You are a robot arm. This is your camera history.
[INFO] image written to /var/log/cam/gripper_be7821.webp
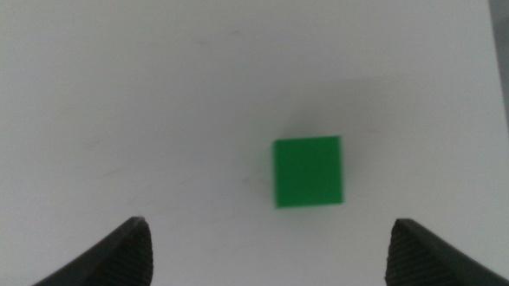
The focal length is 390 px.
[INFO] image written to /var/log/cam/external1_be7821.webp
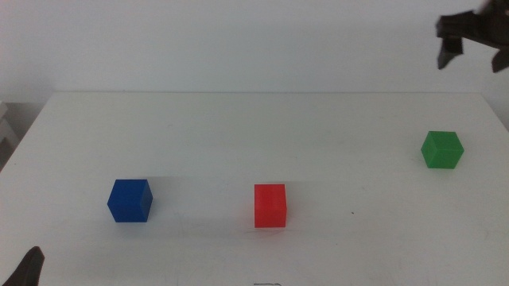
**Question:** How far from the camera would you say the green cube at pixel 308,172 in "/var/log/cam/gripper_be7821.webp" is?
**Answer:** Relative to the camera, the green cube at pixel 308,172 in "/var/log/cam/gripper_be7821.webp" sits at a depth of 31.6 cm.

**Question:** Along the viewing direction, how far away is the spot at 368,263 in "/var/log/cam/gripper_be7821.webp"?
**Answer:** The spot at 368,263 in "/var/log/cam/gripper_be7821.webp" is at a depth of 33.5 cm.

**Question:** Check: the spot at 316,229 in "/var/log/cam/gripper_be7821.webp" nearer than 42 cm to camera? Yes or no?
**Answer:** yes

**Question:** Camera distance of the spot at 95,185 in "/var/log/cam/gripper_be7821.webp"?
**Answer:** The distance between the lens and the spot at 95,185 in "/var/log/cam/gripper_be7821.webp" is 33.9 cm.

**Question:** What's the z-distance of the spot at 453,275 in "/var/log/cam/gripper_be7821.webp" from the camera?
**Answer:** Measured from the camera, the spot at 453,275 in "/var/log/cam/gripper_be7821.webp" is 8.5 cm away.

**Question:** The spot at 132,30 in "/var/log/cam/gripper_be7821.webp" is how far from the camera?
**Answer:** In camera coordinates, the spot at 132,30 in "/var/log/cam/gripper_be7821.webp" has a depth of 35.0 cm.

